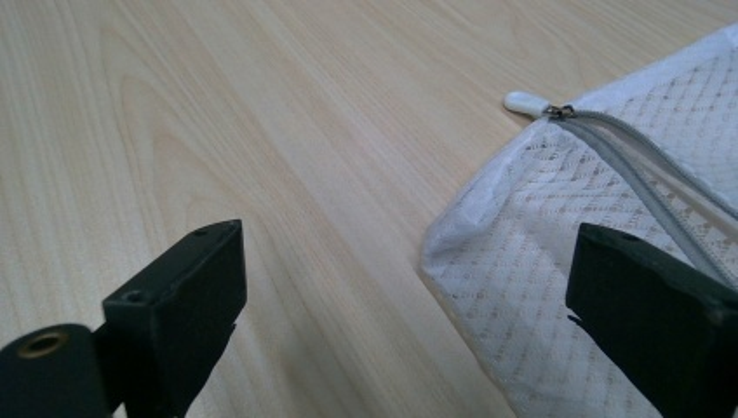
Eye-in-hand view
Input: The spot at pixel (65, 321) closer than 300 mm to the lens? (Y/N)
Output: Y
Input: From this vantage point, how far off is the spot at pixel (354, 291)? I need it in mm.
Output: It's roughly 122 mm from the lens.
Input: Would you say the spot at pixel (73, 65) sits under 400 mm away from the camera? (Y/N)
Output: Y
